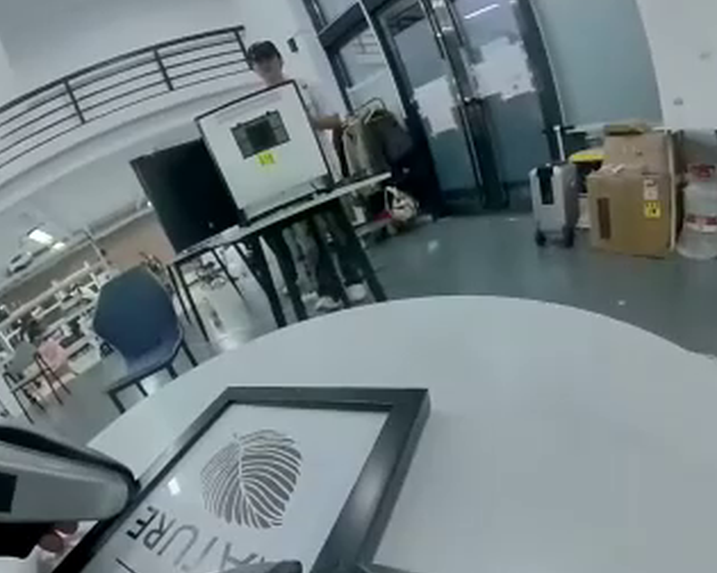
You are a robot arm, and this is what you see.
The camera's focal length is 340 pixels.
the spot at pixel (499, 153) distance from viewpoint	3.78 m
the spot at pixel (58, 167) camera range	3.71 m
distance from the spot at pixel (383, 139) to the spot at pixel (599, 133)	2.20 m
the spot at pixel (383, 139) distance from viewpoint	4.12 m
